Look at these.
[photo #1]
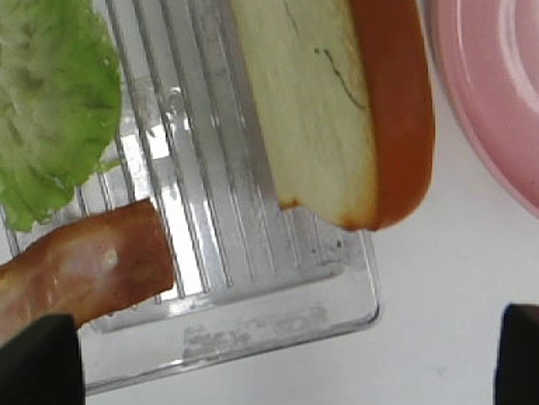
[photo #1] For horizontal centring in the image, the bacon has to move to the right.
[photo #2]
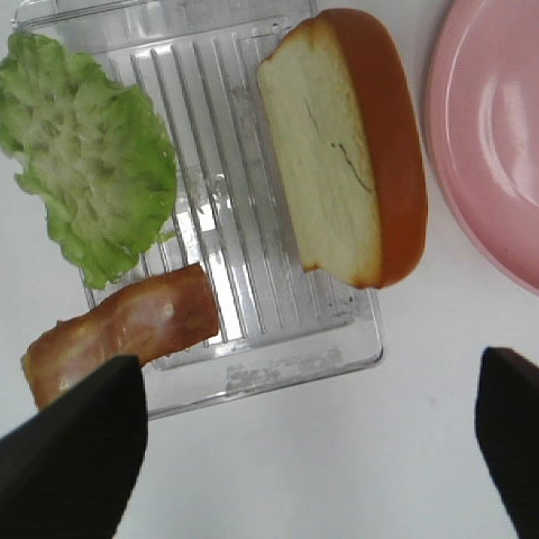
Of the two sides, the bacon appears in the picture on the left.
